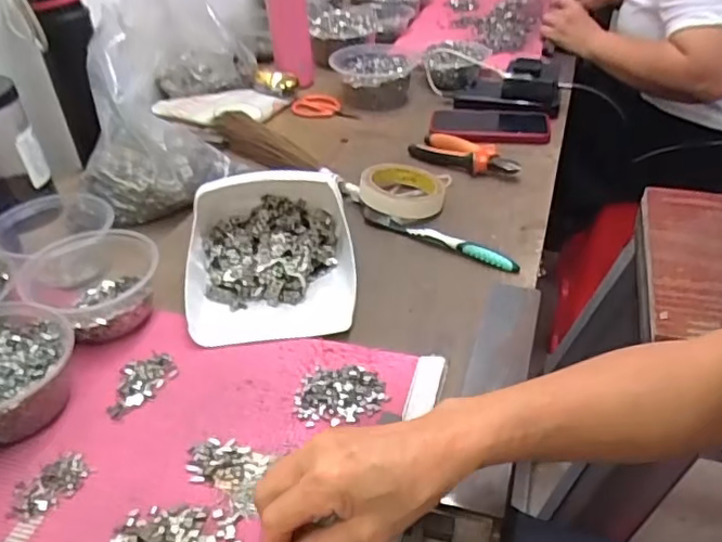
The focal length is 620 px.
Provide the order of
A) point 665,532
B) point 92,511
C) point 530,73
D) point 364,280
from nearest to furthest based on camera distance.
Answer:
1. point 92,511
2. point 364,280
3. point 530,73
4. point 665,532

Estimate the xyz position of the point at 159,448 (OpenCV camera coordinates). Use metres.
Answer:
(-0.147, 0.131, 0.459)

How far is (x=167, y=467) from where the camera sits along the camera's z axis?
0.44 metres

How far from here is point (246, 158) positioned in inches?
32.44

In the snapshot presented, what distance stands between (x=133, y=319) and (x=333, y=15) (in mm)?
749

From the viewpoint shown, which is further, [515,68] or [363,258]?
[515,68]

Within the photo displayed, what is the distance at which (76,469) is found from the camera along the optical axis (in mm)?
446

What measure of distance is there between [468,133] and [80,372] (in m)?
0.57

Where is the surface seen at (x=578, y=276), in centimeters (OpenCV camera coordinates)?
(49.8, 1.4, 139.4)

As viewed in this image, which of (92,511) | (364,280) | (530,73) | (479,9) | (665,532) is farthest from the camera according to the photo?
(479,9)

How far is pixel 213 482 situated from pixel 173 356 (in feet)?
0.45

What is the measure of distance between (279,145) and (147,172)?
18.0 centimetres

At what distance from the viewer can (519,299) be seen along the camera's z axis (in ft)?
1.89

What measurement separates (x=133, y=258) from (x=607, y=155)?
0.86 metres

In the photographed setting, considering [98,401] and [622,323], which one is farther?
[622,323]

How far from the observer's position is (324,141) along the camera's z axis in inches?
34.29

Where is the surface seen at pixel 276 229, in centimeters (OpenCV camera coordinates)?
(-8.2, -4.1, 61.7)

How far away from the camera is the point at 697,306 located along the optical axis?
2.023 feet

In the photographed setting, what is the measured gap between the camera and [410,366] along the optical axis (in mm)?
504

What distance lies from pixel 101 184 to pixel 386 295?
0.34 meters

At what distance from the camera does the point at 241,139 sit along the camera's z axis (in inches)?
33.14

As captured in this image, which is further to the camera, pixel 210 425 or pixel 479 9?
pixel 479 9

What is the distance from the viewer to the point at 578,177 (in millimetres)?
1180
